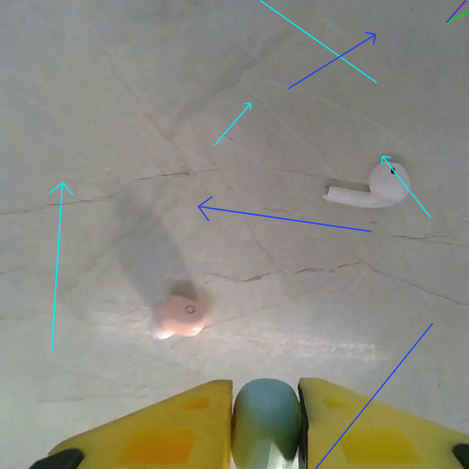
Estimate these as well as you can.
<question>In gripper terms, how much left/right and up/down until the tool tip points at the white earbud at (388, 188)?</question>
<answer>47 millimeters right, 17 millimeters up.</answer>
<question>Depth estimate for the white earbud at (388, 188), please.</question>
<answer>164 millimeters.</answer>
